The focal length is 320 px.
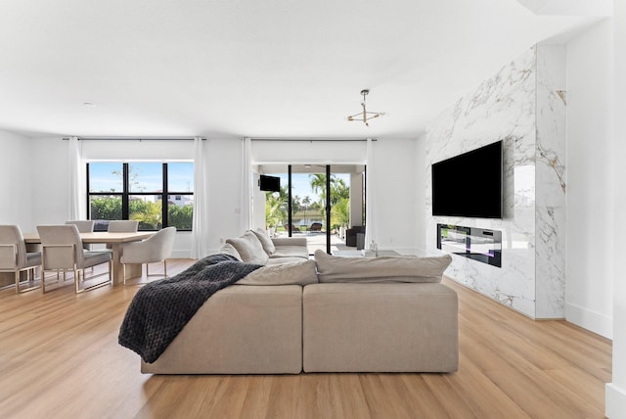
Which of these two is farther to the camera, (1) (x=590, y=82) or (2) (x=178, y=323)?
(1) (x=590, y=82)

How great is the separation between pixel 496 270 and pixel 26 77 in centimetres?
604

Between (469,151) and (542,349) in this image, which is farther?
(469,151)

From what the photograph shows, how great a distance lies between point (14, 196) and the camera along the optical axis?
673 cm

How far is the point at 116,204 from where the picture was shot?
7.33m

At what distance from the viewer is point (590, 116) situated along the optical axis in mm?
2926

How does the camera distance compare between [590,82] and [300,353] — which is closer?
[300,353]

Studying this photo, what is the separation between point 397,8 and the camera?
2.53 meters

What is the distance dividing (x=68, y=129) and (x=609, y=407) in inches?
328

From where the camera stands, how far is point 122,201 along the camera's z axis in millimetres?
7320

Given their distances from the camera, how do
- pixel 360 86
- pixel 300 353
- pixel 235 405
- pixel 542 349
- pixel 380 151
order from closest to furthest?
1. pixel 235 405
2. pixel 300 353
3. pixel 542 349
4. pixel 360 86
5. pixel 380 151

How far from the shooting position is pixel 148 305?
2.05 metres

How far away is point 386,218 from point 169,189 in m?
5.03

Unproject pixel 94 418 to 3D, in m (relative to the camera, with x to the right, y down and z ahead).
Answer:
(-1.14, 1.09, 1.67)

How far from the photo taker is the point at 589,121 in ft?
9.63

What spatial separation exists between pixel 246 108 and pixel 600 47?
13.7ft

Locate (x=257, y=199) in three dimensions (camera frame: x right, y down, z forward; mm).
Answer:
(-1310, -243, 7605)

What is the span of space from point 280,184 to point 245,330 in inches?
224

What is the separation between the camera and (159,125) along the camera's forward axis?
608 centimetres

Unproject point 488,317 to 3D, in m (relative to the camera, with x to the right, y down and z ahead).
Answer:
(1.76, 1.08, 3.22)

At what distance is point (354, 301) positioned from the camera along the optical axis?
2094 millimetres

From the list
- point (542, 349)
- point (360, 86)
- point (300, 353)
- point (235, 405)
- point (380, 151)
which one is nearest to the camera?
point (235, 405)

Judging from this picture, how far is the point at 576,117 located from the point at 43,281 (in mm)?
6412
